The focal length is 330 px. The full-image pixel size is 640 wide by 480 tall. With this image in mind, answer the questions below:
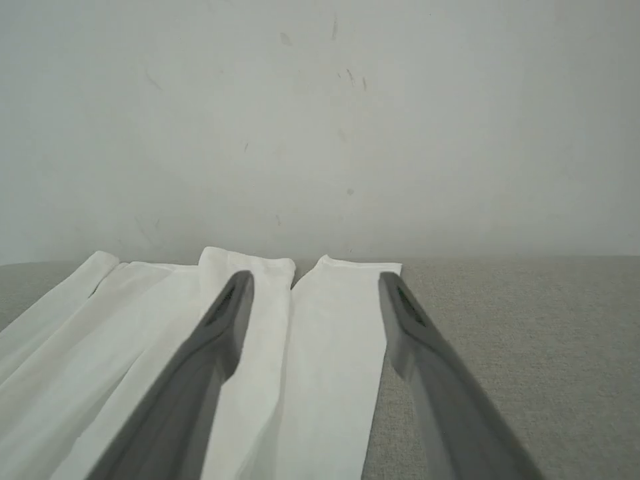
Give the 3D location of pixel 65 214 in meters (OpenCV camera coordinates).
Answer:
(-0.509, -0.051, 0.642)

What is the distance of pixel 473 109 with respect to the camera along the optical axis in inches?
17.18

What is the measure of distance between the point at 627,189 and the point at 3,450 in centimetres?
75.7

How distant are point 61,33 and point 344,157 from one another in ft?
1.44

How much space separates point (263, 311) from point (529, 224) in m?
0.44

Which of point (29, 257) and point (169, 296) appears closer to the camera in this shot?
point (169, 296)

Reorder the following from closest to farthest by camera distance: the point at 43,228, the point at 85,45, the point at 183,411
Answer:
1. the point at 183,411
2. the point at 85,45
3. the point at 43,228

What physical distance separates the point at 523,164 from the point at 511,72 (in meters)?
0.13

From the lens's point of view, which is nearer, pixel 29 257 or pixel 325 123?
pixel 325 123

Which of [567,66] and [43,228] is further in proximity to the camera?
[43,228]

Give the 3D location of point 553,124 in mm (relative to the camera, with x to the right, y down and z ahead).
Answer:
(313, -155, 433)

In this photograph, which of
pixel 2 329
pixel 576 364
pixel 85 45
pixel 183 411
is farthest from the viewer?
pixel 85 45

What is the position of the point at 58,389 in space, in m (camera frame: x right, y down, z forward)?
(-0.220, 0.126, 0.268)

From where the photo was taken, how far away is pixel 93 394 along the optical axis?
10.24 inches

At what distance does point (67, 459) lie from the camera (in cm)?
22.0

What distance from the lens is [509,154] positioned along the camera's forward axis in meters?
0.46

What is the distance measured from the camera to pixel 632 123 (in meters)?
0.42

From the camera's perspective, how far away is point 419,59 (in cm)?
41.1

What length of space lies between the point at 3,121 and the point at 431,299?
73.8 centimetres

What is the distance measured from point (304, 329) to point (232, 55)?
0.37 m

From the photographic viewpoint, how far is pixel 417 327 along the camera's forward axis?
85mm

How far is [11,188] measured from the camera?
62.4 cm

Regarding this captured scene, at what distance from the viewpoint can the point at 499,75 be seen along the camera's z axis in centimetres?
41.0
